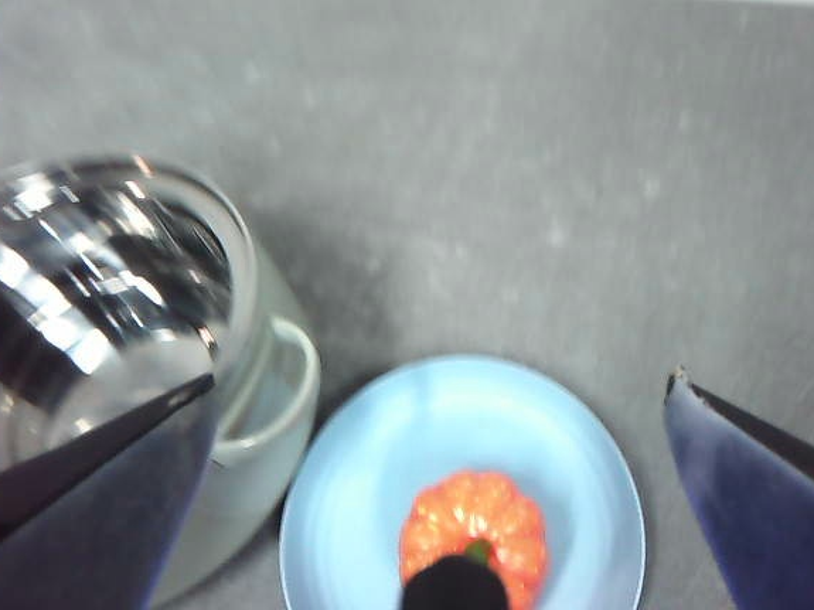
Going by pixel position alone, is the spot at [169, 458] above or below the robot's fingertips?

below

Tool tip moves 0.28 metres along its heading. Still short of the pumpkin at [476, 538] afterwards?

no

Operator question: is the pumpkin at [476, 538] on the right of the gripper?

yes

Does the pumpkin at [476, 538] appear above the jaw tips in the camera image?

no

